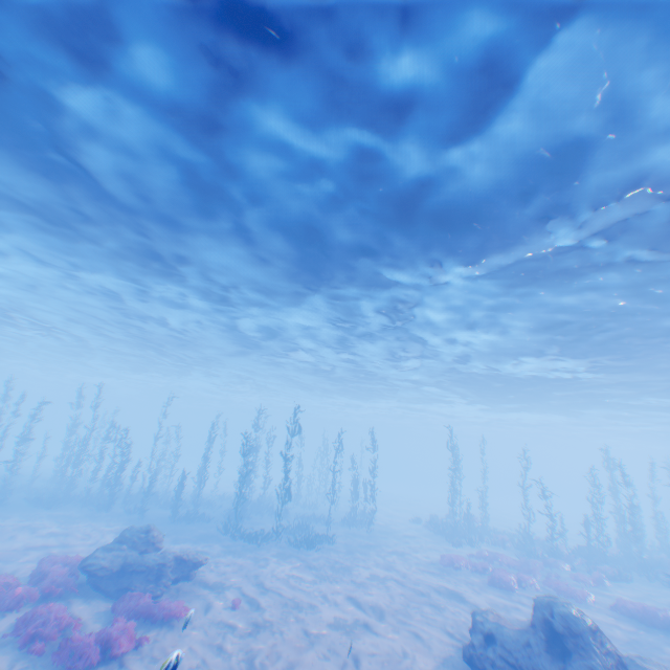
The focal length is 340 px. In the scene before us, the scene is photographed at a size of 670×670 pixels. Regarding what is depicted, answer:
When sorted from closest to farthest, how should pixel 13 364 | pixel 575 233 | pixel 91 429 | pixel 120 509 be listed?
pixel 575 233
pixel 120 509
pixel 91 429
pixel 13 364

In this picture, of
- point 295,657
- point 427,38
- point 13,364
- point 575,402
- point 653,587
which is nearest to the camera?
point 427,38

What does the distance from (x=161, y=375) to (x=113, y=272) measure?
110ft

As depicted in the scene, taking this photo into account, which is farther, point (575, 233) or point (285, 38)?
point (575, 233)

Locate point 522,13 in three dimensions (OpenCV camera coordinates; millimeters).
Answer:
(3090, -5293, 5508)

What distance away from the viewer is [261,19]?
19.6ft

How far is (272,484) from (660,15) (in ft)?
171

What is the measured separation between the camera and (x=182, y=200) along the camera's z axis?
1087cm

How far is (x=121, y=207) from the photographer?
38.0 feet

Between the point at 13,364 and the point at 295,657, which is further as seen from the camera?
the point at 13,364

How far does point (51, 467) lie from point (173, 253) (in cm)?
4219

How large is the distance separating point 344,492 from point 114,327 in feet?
120

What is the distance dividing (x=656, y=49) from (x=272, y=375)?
35.5m

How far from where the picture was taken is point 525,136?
7.54 meters

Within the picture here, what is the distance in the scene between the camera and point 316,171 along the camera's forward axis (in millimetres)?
9117

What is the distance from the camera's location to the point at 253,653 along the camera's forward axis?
370 inches

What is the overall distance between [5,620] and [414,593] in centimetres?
1437

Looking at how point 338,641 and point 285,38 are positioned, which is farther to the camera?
point 338,641

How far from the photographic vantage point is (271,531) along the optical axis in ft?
69.3

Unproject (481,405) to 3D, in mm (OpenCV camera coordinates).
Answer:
(18296, 8853, 41969)

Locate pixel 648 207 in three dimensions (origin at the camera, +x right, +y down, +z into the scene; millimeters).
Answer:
(8518, -3456, 9102)

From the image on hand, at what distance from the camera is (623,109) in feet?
22.2

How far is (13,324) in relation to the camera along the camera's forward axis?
92.7 feet
